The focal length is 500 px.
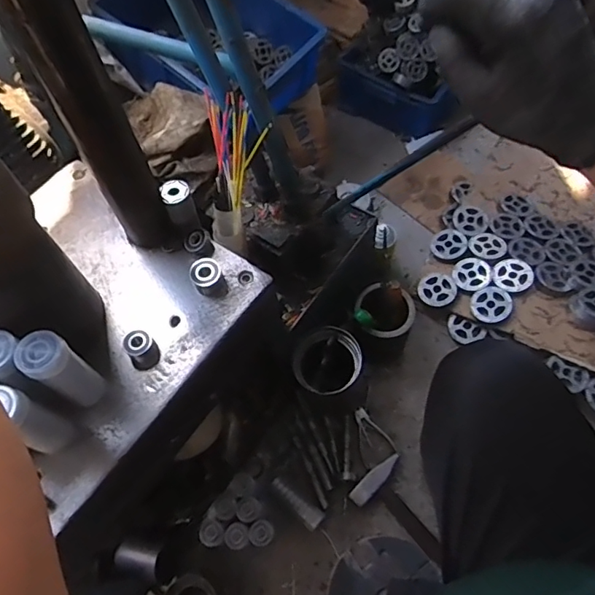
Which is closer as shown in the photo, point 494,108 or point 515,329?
point 494,108

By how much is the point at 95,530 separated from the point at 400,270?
0.795 metres

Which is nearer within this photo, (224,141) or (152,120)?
(224,141)

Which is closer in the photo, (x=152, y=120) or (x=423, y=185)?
(x=152, y=120)

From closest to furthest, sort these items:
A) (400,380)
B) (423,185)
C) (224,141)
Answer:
(224,141)
(400,380)
(423,185)

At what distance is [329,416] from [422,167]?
69.4 centimetres

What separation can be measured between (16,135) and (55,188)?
0.163 meters

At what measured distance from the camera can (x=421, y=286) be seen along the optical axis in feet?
3.506

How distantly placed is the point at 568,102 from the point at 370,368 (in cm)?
75.5

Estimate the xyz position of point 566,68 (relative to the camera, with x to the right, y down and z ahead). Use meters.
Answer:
(0.173, -0.147, 0.320)

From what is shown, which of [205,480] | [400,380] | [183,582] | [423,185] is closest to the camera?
[183,582]

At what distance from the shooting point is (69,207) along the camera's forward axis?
2.344ft

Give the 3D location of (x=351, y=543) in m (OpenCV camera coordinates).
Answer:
(0.096, 0.433, 0.879)

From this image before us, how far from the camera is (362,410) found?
0.983 m

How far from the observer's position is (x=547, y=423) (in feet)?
1.766

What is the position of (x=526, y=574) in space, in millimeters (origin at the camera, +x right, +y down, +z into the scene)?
(193, 232, 420)

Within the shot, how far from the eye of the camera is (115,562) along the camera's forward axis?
81.9cm

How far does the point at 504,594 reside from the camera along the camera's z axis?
15.74 inches

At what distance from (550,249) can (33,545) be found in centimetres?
107.2

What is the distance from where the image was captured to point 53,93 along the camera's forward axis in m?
0.465

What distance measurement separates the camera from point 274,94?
107.2 centimetres

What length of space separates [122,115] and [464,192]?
0.871 meters

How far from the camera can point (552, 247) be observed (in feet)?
3.470
